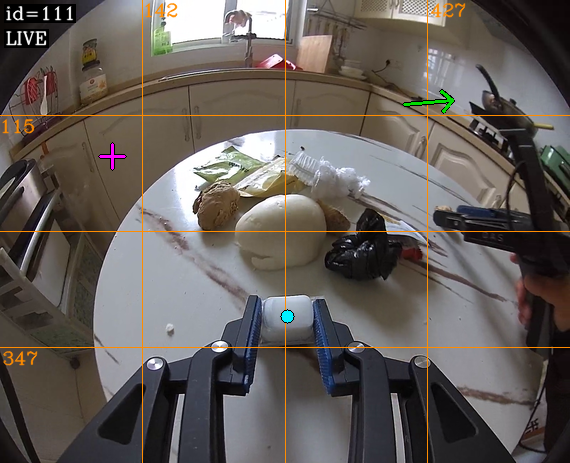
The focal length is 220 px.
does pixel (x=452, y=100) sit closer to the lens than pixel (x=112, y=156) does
no

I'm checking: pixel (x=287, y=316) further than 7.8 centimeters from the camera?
yes

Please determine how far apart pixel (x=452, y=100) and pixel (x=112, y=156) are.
around 176.1 centimeters

